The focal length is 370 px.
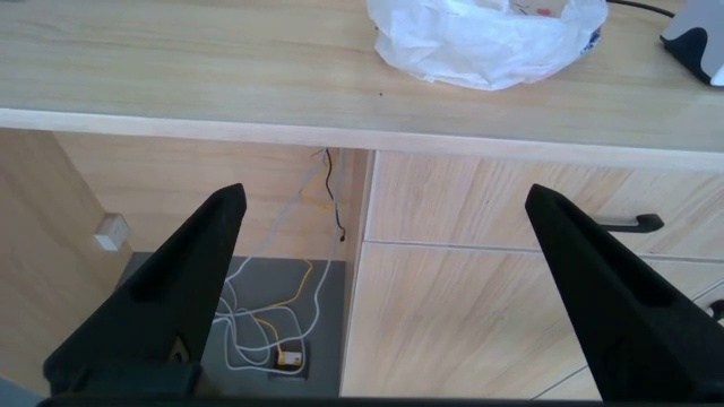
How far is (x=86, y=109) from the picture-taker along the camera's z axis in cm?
26.8

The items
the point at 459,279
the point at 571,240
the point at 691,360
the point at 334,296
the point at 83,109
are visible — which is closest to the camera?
the point at 691,360

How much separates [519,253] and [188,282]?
15.27 inches

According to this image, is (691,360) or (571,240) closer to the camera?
(691,360)

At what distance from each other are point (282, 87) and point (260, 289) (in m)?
0.990

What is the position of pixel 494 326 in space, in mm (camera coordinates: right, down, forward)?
(194, 172, 540)

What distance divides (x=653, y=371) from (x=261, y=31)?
1.301ft

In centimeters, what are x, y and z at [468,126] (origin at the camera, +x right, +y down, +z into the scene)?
(8.6, -6.6, 29.8)

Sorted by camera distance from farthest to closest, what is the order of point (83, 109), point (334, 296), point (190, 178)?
point (334, 296), point (190, 178), point (83, 109)

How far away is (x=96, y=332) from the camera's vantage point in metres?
0.070

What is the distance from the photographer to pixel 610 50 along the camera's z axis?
39.5 cm

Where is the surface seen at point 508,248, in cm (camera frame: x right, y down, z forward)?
(15.9, 4.3, 40.4)

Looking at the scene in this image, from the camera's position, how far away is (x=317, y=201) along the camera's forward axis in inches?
40.39

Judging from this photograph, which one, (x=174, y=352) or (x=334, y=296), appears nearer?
(x=174, y=352)

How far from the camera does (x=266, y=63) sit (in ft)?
1.076

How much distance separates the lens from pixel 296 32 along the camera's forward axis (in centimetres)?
37.5

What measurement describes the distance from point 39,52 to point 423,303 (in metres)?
0.479

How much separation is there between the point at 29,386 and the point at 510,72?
123.1 centimetres

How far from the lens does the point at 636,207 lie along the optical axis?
0.350 metres

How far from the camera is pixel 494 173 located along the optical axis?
0.325 m

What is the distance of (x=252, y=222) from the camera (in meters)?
1.124

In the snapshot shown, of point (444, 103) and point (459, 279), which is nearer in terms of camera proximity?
point (444, 103)

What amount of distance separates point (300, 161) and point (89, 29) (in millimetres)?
594
